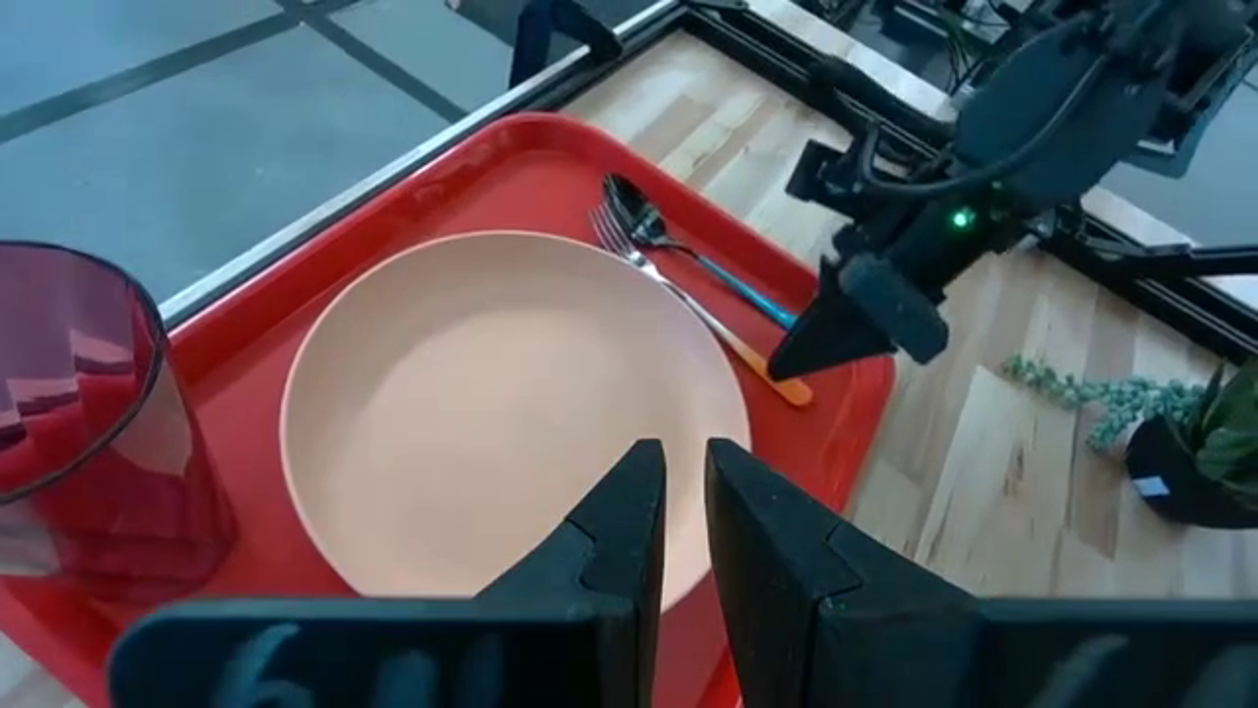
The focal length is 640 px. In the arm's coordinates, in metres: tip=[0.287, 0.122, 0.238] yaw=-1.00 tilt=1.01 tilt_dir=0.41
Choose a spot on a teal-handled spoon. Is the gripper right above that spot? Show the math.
Teal-handled spoon: at (747, 292)
Where the gripper would land: (534, 697)
Offset right in the image ≈ 0.133 m
Offset up in the image ≈ 0.278 m
Image right, in the arm's axes = (cos(yaw), sin(yaw)) = (cos(-1.00), sin(-1.00)) = (0.540, -0.841)
Image up, in the arm's axes = (-sin(yaw), cos(yaw)) = (0.841, 0.540)
Move = offset right * image right + offset up * image up = 0.133 * (0.540, -0.841) + 0.278 * (0.841, 0.540) = (0.306, 0.038) m
New position = tip + move = (0.287, 0.122) + (0.306, 0.038) = (0.593, 0.160) m
Length of the move = sqrt(0.306^2 + 0.038^2) = 0.308 m
Lined up (within 0.02 m)? 0.308 >= 0.02, so no
